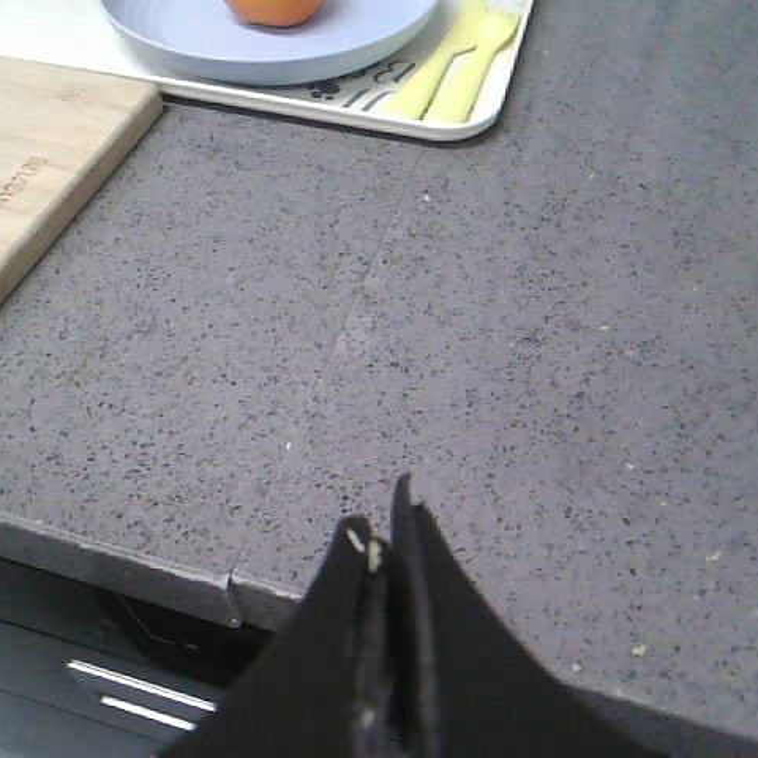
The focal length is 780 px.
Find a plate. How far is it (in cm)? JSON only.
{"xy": [196, 38], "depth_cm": 51.4}
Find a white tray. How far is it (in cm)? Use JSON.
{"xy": [67, 32], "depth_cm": 51.9}
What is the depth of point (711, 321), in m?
0.353
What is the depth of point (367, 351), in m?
0.339
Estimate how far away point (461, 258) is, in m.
0.378
